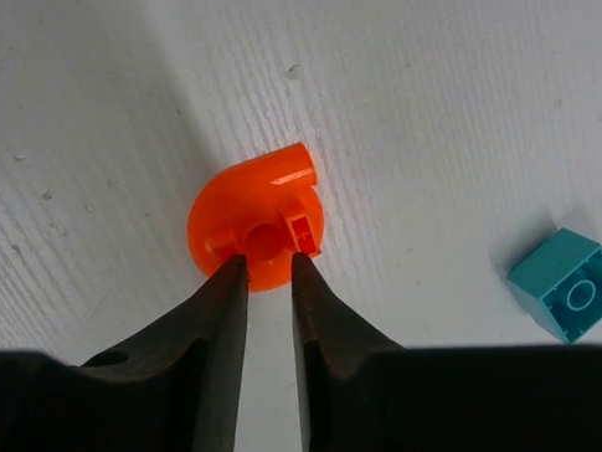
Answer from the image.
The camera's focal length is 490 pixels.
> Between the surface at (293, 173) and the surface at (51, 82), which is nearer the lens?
surface at (51, 82)
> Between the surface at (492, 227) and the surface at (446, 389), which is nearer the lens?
surface at (446, 389)
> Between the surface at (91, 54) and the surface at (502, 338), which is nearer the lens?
surface at (91, 54)
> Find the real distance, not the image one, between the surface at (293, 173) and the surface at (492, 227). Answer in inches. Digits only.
3.5
